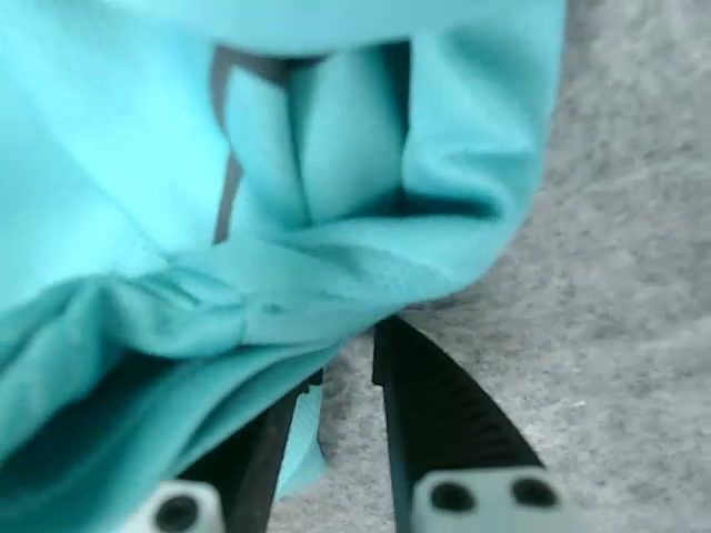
Of the surface at (538, 430) and the surface at (660, 36), which lies nearer to the camera?
Answer: surface at (660, 36)
Of the surface at (657, 17) and the surface at (678, 239), which lies nearer to the camera?
Answer: surface at (657, 17)
Of the surface at (150, 510) and the surface at (708, 372), which lies nearer to the camera?
Answer: surface at (150, 510)
